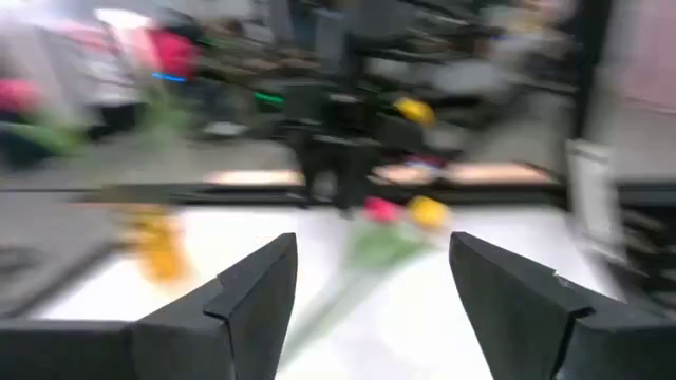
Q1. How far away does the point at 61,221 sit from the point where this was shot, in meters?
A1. 3.021 m

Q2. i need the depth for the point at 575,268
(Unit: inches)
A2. 16.3 in

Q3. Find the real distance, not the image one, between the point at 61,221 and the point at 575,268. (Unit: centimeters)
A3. 381.3 cm

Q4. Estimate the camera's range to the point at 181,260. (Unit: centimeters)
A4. 51.6 cm

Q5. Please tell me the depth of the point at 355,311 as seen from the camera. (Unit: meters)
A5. 0.404 m

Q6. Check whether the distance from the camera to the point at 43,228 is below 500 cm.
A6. Yes

